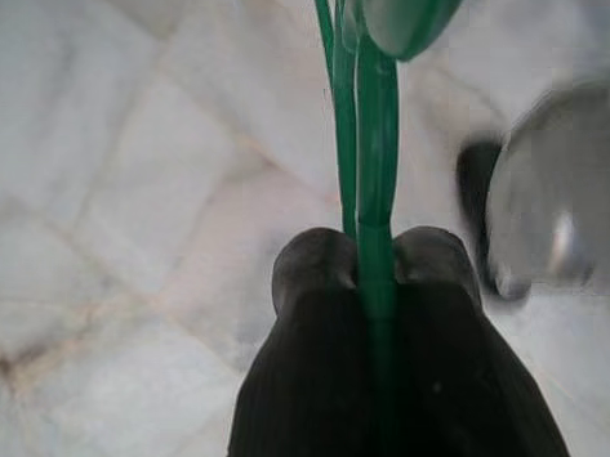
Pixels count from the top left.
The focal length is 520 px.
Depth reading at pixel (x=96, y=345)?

approximately 0.684 meters

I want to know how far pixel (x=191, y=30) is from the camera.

approximately 0.604 meters

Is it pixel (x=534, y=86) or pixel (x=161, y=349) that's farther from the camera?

pixel (x=161, y=349)

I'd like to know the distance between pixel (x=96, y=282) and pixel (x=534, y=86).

approximately 0.575 meters

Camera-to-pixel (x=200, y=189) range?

approximately 0.632 meters

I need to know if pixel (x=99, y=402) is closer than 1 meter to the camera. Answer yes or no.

yes

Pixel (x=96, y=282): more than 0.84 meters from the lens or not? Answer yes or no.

no

